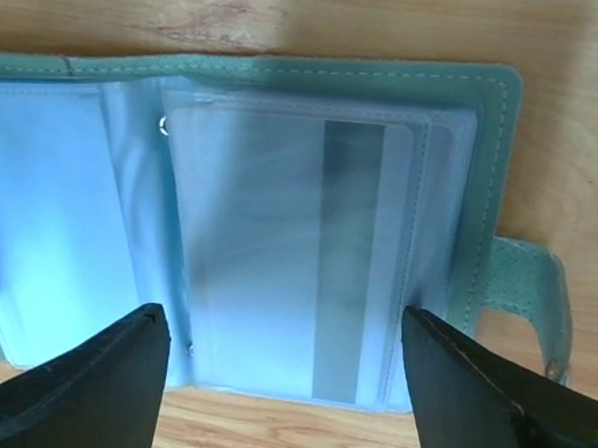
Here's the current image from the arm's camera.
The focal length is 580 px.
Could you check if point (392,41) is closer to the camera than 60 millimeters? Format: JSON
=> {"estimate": false}
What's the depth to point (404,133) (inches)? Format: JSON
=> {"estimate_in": 5.0}
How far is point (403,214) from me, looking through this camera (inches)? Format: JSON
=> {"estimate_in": 5.3}
